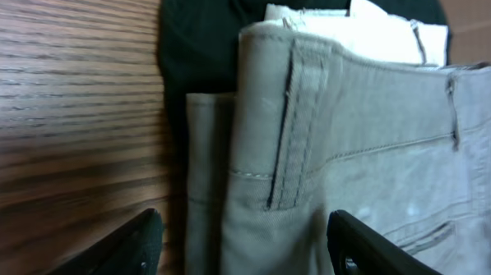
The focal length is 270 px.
What planar nudge makes the fingers point straight at the black garment at pixel x=210, y=6, in mm? left: 17 / up: 70
Based on this wrist cam shot, is the grey cloth at pixel x=363, y=134 left of where the TCP is now? No.
What's the forward offset of the black garment at pixel x=210, y=6 from the fingertips along the tool axis, in mm? 73
From the camera, how far is the grey cloth at pixel x=363, y=134, in mm? 125
